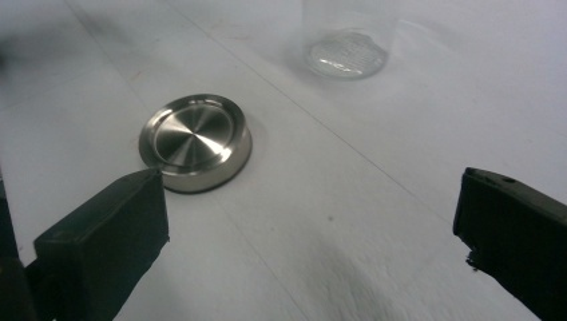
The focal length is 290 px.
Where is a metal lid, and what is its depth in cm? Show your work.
Position in the image: (195, 139)
Edge pixels: (149, 166), (243, 119)
Apparent size = √((243 − 149)² + (166 − 119)²) = 105 px
Physical size ≈ 6.6 cm
Depth = focal length × physical size ÷ apparent size = 290 × 6.6 ÷ 105 = 18.2 cm
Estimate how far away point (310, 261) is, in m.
0.157
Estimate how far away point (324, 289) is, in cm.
14.8
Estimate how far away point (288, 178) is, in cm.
18.8
